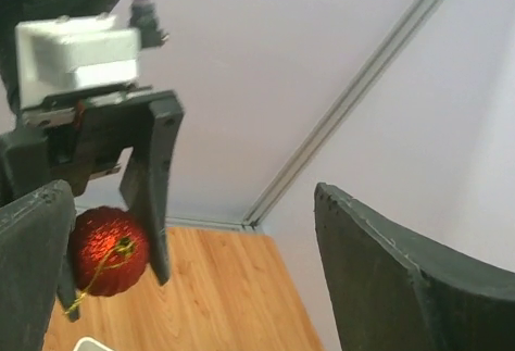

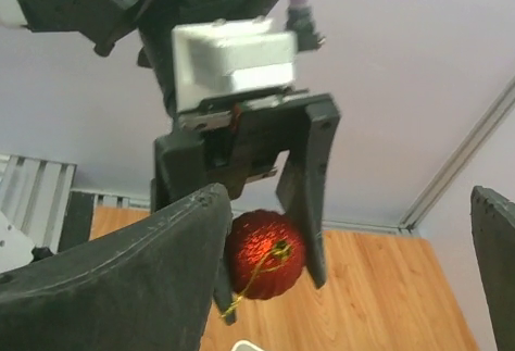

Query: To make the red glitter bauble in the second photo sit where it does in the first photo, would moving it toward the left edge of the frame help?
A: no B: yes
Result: B
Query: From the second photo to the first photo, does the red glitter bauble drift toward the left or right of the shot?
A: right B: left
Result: B
